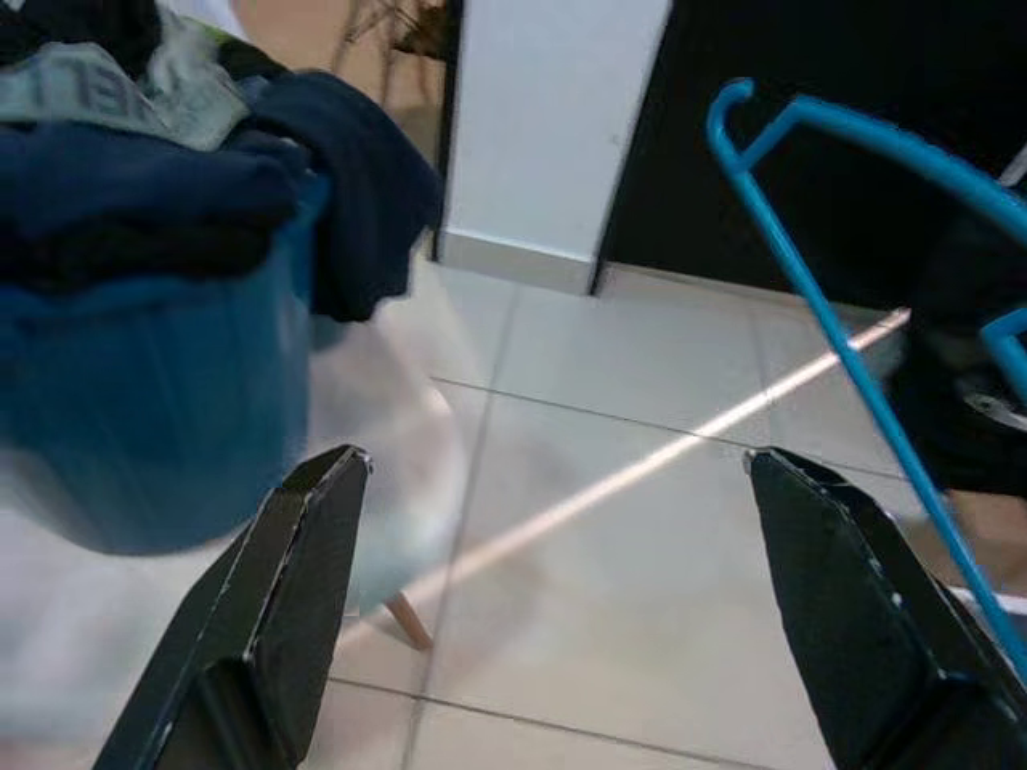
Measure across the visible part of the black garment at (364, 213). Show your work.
True span ≈ 15.5 cm
Edge pixels: (308, 73), (397, 294)
Span in pixels = √((397 − 308)² + (294 − 73)²) = 238 px
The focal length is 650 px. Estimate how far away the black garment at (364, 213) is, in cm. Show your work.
Distance from the camera = focal length × true span / span in pixels = 650 × 15.5 / 238 = 42.3 cm
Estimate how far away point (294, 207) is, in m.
0.312
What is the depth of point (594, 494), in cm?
106.1
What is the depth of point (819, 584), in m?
0.088
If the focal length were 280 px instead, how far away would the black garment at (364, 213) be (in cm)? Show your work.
Distance from the camera = focal length × true span / span in pixels = 280 × 15.5 / 238 = 18.2 cm
